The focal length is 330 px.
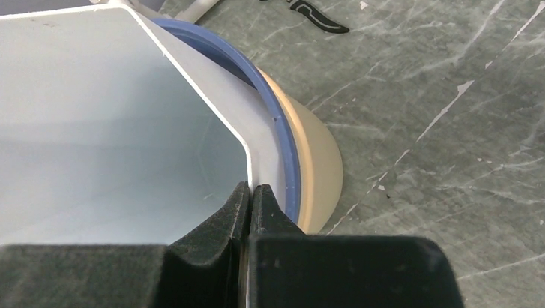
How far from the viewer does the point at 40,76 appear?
0.679ft

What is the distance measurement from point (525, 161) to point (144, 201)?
430mm

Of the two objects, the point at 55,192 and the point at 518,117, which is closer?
the point at 55,192

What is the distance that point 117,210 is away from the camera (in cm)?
29.8

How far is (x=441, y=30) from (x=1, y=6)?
601 mm

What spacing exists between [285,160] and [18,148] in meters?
0.20

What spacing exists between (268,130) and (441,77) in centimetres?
34.3

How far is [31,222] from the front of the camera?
0.807 ft

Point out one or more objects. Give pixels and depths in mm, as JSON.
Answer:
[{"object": "thin white wall", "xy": [94, 120], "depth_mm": 262}]

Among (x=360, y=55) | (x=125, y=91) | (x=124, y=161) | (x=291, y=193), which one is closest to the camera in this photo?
(x=291, y=193)

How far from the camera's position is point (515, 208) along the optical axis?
38.6cm

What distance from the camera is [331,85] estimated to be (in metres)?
0.48

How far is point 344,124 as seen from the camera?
46.8cm

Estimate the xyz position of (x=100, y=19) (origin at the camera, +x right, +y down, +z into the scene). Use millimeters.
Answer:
(-92, -72, 170)

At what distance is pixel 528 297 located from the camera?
0.38 metres

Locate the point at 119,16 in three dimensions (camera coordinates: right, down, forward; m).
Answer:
(-0.080, -0.072, 0.166)

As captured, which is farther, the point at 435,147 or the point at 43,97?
the point at 435,147

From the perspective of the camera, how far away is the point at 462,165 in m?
0.41
